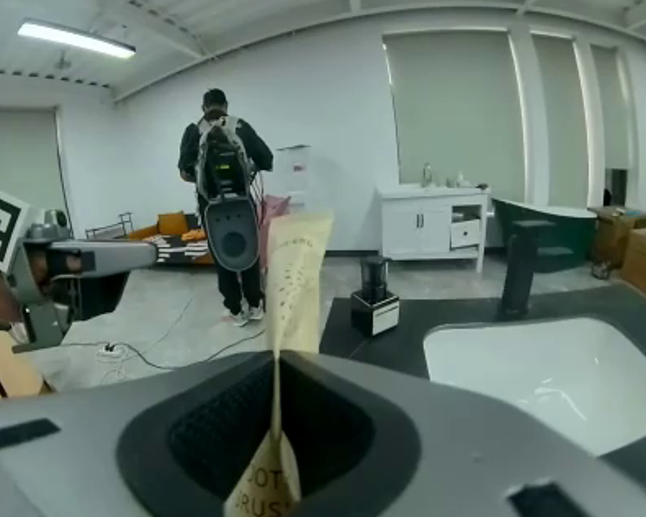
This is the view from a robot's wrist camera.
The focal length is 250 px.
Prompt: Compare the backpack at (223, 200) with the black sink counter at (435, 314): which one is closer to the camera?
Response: the black sink counter

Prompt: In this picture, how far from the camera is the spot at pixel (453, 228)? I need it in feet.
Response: approximately 7.3 feet

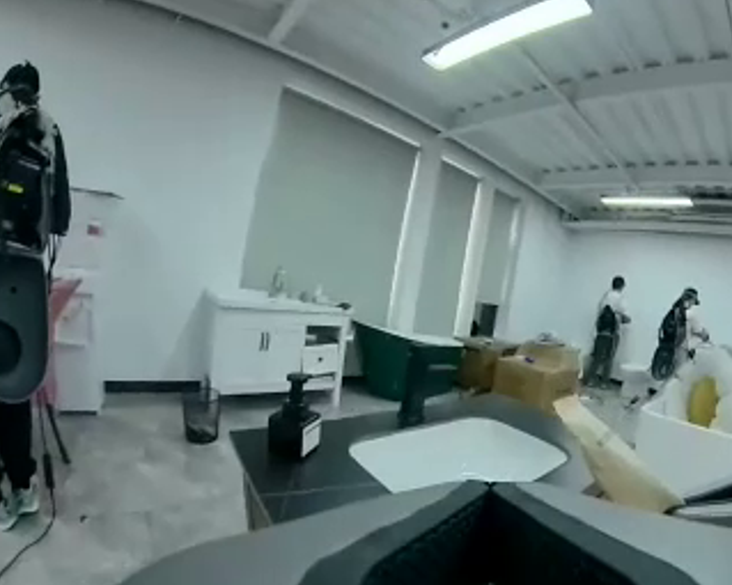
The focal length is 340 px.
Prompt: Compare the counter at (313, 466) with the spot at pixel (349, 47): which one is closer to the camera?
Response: the counter at (313, 466)

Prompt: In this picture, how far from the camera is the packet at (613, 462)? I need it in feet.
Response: approximately 0.6 feet

